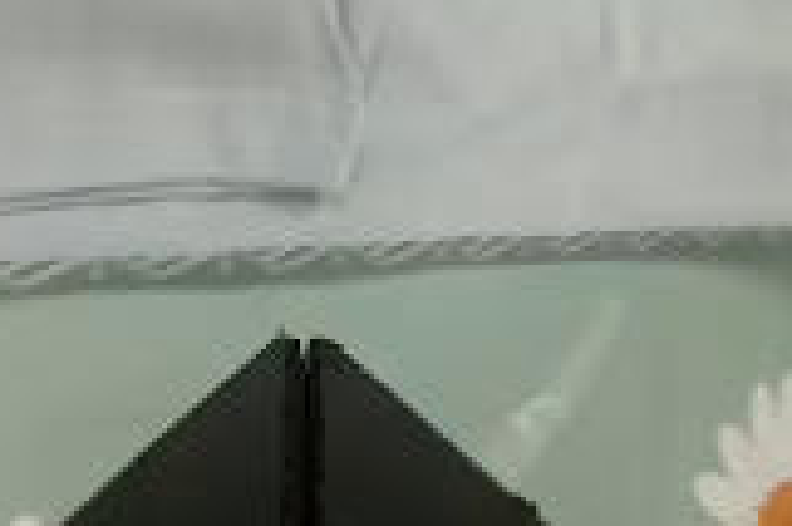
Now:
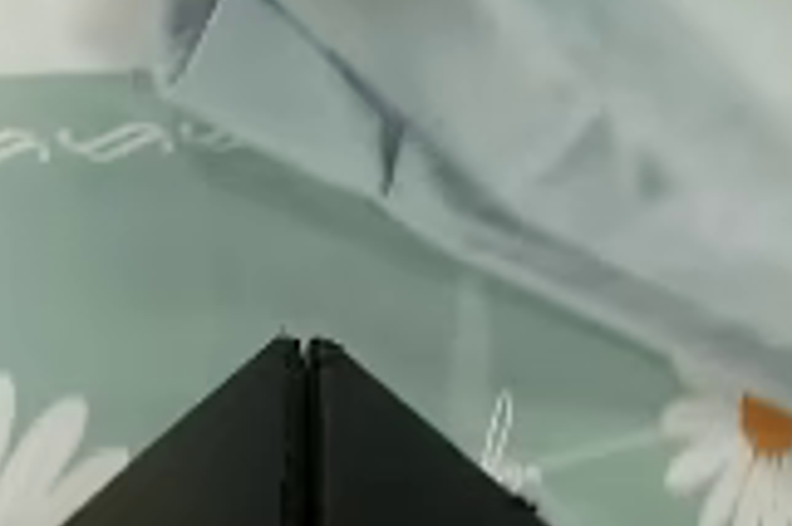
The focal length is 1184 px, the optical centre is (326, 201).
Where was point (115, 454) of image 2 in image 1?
out of view
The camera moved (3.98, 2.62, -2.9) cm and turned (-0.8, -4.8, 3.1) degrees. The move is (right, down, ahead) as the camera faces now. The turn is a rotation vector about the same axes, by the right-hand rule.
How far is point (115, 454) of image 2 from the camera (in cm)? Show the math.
In image 1: out of view, so can't triangulate
Depth by eye ~ 31.9 cm
